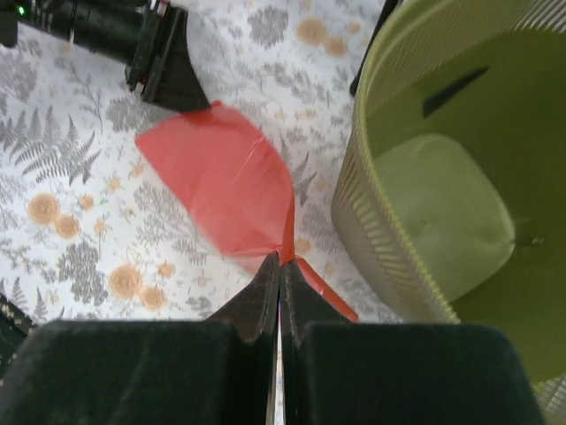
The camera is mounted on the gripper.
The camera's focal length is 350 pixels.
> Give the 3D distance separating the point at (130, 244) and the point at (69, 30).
Around 0.243 m, point to point.
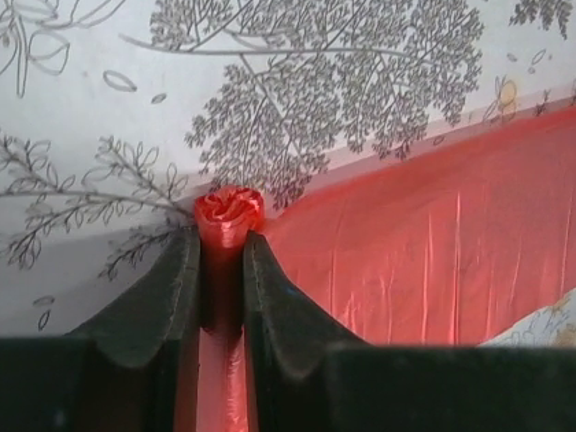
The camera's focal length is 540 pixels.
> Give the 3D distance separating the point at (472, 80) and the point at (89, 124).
Around 0.144 m, point to point.
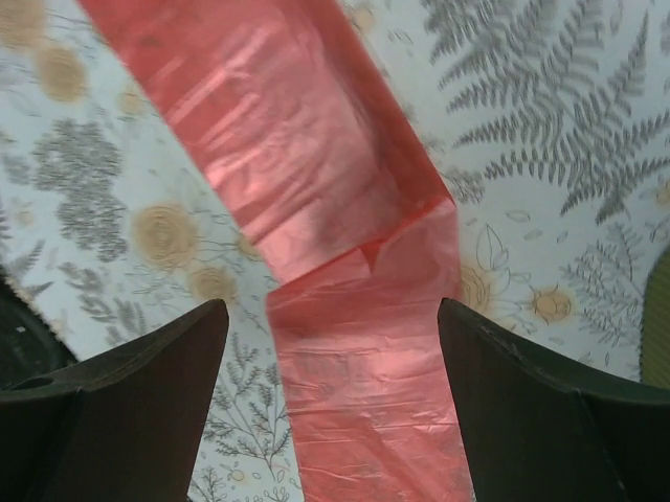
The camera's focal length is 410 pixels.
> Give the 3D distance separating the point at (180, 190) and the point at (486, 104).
Around 0.174 m, point to point.
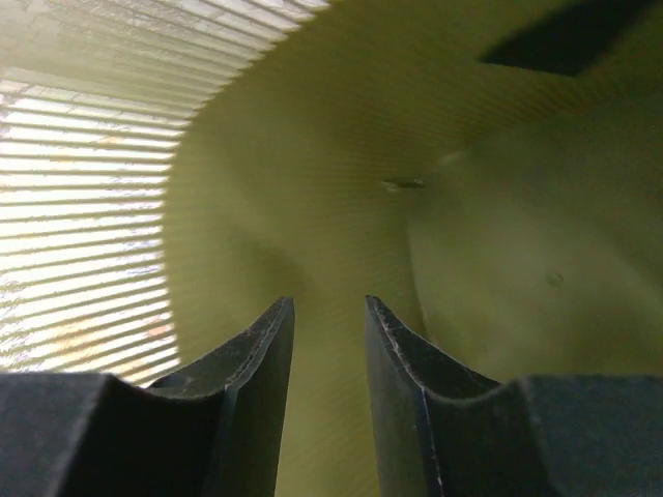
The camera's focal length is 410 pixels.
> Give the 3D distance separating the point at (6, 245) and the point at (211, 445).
Around 0.293 m, point to point.
